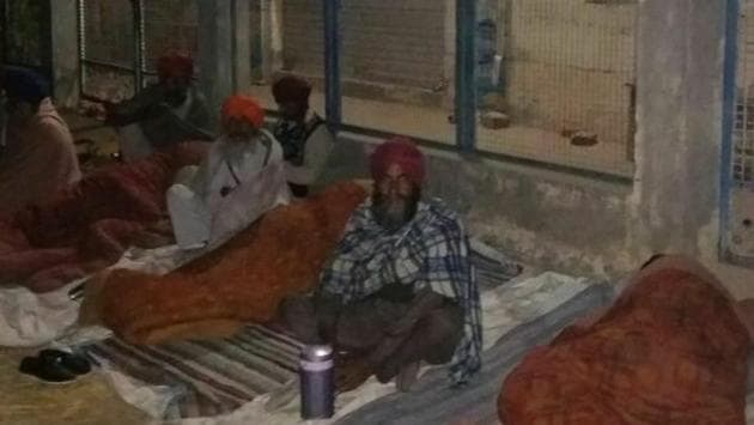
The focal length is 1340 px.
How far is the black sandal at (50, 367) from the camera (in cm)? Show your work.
Opposite edges: (21, 359), (89, 372)
Actual size ≈ 29.0 cm
Size in the image = sqrt((89 - 21)^2 + (372 - 359)^2) = 69 px
Distance = focal length * actual size / size in the image = 1340 * 29.0 / 69 = 563.2 cm
